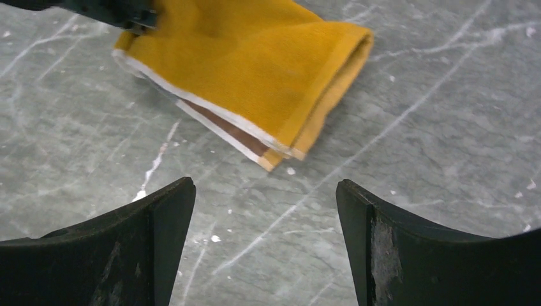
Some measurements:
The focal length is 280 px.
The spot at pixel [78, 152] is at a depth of 264 millimetres.
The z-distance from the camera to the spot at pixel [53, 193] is 262 millimetres.
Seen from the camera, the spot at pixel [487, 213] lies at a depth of 257 millimetres.
